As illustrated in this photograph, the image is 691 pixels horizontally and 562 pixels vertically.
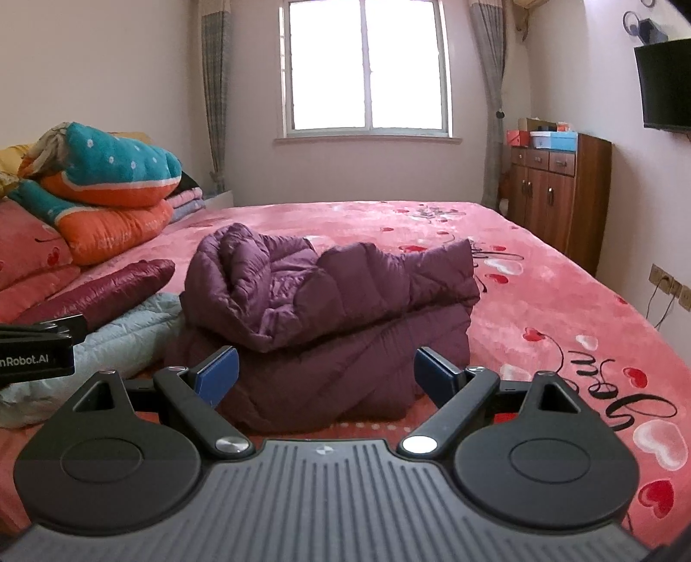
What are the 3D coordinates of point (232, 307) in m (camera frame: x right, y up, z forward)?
(-0.090, -0.017, 0.266)

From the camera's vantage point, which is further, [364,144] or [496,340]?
[364,144]

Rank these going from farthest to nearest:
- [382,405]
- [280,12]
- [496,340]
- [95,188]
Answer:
[280,12] > [95,188] > [496,340] > [382,405]

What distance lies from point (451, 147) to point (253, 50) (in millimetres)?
1876

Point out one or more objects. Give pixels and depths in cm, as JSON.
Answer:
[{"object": "pink bed", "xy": [562, 303], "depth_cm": 45.7}]

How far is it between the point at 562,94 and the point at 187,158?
2913 millimetres

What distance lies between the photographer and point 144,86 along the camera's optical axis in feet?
5.50

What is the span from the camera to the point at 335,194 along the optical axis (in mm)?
2516

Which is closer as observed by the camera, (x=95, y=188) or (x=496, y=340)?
(x=496, y=340)

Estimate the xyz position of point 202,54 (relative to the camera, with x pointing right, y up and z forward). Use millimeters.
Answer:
(-1183, 2039, 2095)

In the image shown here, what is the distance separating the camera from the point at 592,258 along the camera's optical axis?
1400mm

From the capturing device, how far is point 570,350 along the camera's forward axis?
36.9cm

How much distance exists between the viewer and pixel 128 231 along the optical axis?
0.92 m

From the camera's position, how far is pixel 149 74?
168.2cm

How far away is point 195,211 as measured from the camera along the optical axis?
157.0 centimetres

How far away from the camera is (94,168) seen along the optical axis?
2.280 feet

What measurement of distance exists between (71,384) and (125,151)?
2.712ft

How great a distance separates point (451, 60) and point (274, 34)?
1.49 metres
